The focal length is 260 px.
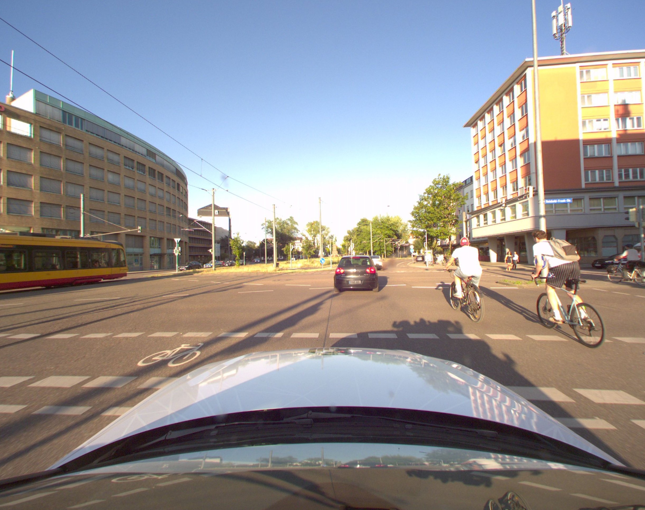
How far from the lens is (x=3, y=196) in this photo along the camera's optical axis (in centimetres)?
3303

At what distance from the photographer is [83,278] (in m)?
18.8

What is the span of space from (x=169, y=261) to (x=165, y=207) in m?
12.3

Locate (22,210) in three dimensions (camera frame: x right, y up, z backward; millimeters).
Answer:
(-39725, 5841, -34590)

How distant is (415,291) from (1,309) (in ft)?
46.7

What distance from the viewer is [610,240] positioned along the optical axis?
1083 inches

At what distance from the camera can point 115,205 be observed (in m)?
45.1

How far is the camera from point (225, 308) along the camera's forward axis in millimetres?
7531

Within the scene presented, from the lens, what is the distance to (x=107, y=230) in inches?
1722

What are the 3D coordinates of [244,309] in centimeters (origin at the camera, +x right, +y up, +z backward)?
(-221, -153, -742)

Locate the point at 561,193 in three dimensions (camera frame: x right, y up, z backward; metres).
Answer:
(26.17, 6.59, -27.50)

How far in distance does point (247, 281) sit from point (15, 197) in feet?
132

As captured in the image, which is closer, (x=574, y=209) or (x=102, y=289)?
(x=102, y=289)

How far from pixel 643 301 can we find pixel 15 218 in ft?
184

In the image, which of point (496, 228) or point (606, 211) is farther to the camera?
point (496, 228)

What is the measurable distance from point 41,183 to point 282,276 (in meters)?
41.4

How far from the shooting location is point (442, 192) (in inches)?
1503

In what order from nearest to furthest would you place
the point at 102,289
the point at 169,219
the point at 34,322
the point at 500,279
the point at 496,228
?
the point at 34,322 < the point at 500,279 < the point at 102,289 < the point at 496,228 < the point at 169,219

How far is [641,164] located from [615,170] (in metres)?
2.82

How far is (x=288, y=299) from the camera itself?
8842 millimetres

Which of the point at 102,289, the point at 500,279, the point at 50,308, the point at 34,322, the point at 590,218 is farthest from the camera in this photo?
the point at 590,218

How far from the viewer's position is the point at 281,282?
14.7 m

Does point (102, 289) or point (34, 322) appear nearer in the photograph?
point (34, 322)
